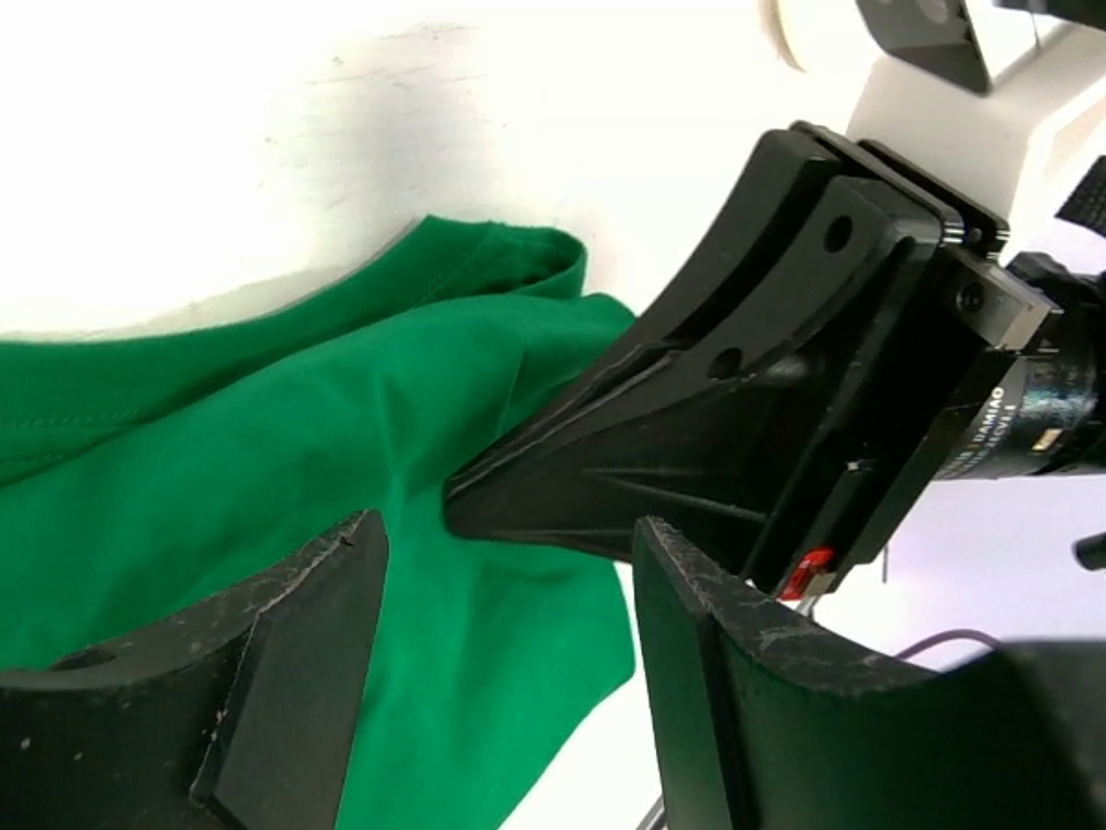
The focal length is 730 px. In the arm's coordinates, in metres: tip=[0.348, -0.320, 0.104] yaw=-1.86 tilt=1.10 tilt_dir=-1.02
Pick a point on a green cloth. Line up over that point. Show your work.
Green cloth: at (137, 474)
Where the gripper would land: (381, 504)
Error right in the picture ≈ -0.047 m
Error up in the picture ≈ 0.012 m
Picture right, in the arm's axes = (cos(yaw), sin(yaw)) = (cos(-1.86), sin(-1.86)) = (-0.285, -0.958)
Picture up, in the arm's axes = (-sin(yaw), cos(yaw)) = (0.958, -0.285)
Move = error right × picture right + error up × picture up = -0.047 × (-0.285, -0.958) + 0.012 × (0.958, -0.285) = (0.025, 0.042) m
Target = tip + move = (0.348, -0.320) + (0.025, 0.042) = (0.373, -0.278) m
Length of the move = √(0.025² + 0.042²) = 0.049 m
Lined up before the move (within 0.02 m)? 0.049 ≥ 0.02, so no
